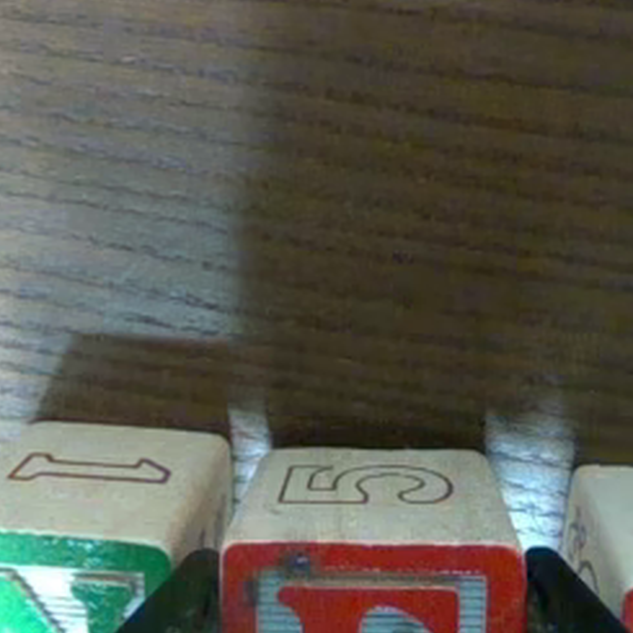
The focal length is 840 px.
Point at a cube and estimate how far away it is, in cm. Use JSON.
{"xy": [370, 561], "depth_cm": 8.3}
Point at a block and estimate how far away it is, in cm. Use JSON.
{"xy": [45, 551], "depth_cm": 9.0}
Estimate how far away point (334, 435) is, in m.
0.12
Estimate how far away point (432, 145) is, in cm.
10.6
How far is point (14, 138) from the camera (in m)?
0.11
